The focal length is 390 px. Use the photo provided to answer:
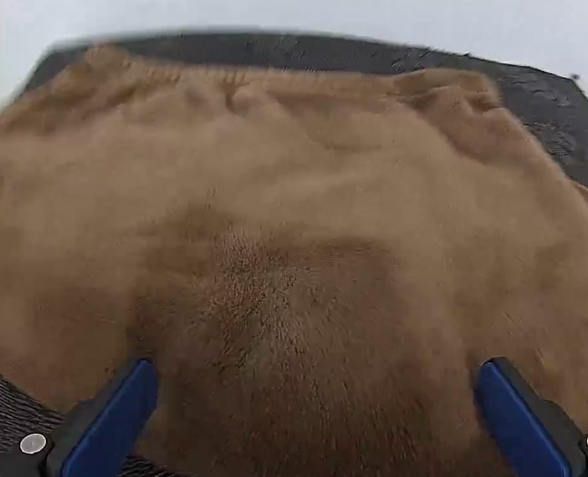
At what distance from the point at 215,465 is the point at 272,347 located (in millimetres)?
47

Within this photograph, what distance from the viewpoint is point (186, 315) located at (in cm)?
13.9

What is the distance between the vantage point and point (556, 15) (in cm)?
32.6

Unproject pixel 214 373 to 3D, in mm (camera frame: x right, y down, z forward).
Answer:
(-28, 46, 128)

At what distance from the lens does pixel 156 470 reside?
4.81 inches

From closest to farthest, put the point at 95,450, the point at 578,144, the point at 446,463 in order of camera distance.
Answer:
the point at 95,450, the point at 446,463, the point at 578,144

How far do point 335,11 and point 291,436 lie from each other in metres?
0.454

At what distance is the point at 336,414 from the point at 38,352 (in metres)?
0.122

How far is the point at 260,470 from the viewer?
111 mm

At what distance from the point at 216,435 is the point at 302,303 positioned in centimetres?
5.6

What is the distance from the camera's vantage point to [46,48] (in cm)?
52.3

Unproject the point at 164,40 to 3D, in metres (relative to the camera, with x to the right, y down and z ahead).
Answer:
(-0.179, -0.268, 0.464)

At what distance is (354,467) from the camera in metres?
0.109

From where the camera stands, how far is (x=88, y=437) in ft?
0.225

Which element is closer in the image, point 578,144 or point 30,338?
point 30,338

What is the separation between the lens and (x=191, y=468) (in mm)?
114

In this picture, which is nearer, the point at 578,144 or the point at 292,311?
the point at 292,311

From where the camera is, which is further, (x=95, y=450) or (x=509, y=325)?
(x=509, y=325)

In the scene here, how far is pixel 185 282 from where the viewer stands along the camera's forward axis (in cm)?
14.7

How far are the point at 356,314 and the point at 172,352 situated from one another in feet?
0.221

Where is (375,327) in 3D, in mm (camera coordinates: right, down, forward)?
(28, 31, 132)

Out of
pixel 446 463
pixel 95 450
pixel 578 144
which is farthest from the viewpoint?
pixel 578 144

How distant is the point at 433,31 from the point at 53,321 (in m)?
0.467
